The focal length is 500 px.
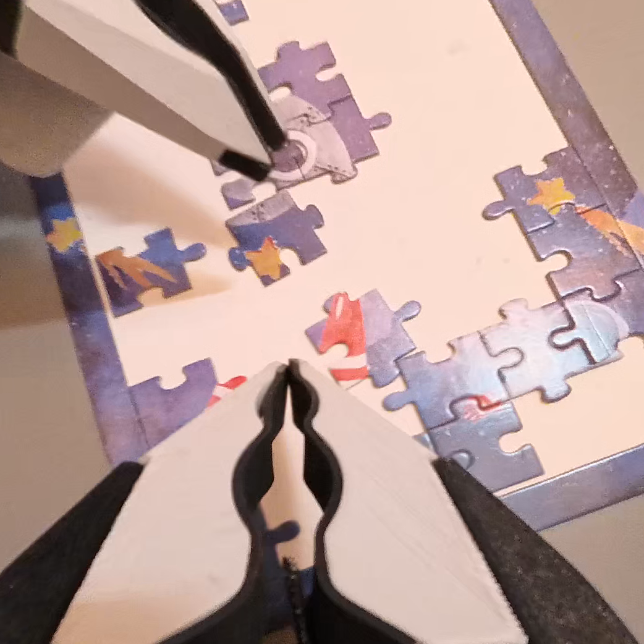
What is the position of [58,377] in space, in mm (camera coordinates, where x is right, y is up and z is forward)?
(-99, -22, 179)

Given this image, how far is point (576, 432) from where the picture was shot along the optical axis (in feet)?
0.558

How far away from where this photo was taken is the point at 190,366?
180 millimetres

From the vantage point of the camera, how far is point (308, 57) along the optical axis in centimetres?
22.9

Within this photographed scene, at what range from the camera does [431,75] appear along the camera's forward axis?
0.226 metres

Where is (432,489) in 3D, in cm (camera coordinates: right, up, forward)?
(1.9, -3.0, 8.5)

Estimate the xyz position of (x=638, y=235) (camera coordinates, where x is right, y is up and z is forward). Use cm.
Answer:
(11.3, 2.8, 19.7)

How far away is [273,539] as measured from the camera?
0.156 m

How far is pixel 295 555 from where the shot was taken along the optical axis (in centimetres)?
15.4

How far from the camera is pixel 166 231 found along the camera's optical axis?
200mm

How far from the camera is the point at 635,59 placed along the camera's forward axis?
22.5cm

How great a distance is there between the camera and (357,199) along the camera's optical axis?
0.206 m
